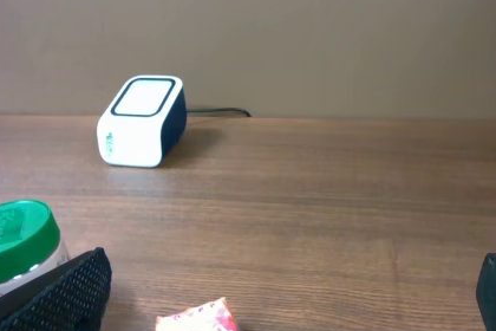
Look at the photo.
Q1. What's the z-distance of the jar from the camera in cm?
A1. 25.1 centimeters

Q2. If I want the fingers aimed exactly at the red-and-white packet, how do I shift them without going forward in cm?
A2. left 6.0 centimeters and down 15.4 centimeters

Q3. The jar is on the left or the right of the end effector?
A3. left

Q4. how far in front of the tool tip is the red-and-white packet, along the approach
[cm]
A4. 10.6 centimeters

